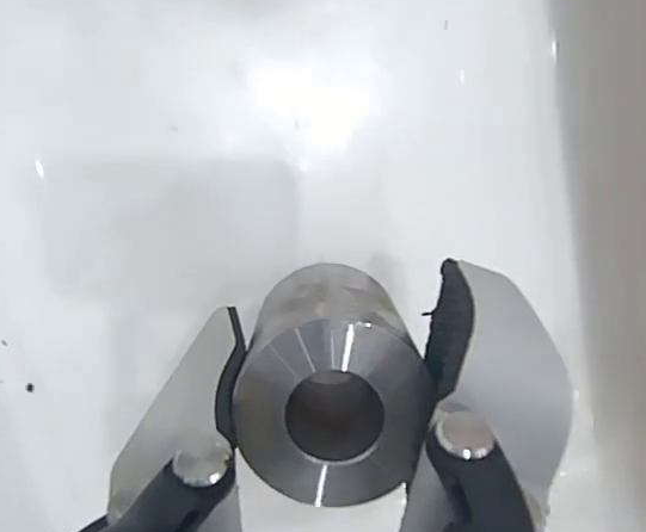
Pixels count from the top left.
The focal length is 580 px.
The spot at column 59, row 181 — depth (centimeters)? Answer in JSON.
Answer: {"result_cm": 14.6}
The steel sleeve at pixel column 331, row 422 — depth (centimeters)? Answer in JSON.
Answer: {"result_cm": 10.2}
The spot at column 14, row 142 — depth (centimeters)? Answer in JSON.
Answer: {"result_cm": 14.4}
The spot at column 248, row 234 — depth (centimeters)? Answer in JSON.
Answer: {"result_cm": 15.0}
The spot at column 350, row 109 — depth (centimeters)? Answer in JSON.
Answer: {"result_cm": 14.6}
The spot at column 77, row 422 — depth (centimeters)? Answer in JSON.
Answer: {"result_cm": 15.6}
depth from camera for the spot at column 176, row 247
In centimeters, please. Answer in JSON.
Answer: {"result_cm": 15.0}
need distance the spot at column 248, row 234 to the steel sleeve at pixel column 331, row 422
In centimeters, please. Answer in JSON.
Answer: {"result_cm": 6.4}
